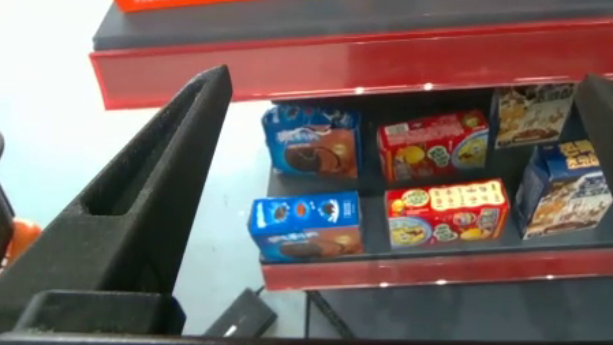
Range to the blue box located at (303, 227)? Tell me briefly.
The camera is 509 millimetres from the blue box located at (303, 227).
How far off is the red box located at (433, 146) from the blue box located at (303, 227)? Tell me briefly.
Looks like 198 millimetres.
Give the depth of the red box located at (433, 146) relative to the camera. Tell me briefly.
It's 589 millimetres away.
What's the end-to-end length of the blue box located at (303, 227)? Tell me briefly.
About 124 millimetres.
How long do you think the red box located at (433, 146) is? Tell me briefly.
I make the red box located at (433, 146) about 141 millimetres.
